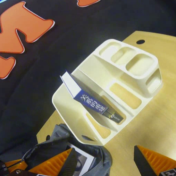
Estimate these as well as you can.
Checking: how far is the portrait book seen at (82, 162) from my camera right now? A rough figure will do. Write numbers in words.
thirty-three centimetres
Which one is more in the foreground, the bag seen at (99, 165) or the surface at (169, 70)?
the bag seen at (99, 165)
Estimate the camera's range to the bookshelf seen at (135, 69). A rough figure will do. Write numbers in words.
thirty-one centimetres
distance camera the surface at (135, 153)
A rough figure will do. Write numbers in words.
eleven centimetres
Which one is deeper in the image, the surface at (110, 23) or the surface at (108, 120)?
the surface at (110, 23)
Depth check: which is nearer the camera, the surface at (54, 121) or the surface at (9, 81)?
the surface at (9, 81)
Give me the direct distance from the portrait book seen at (82, 162) to the bookshelf seen at (135, 69). A rough figure will do. Write numbers in words.
forty-two centimetres
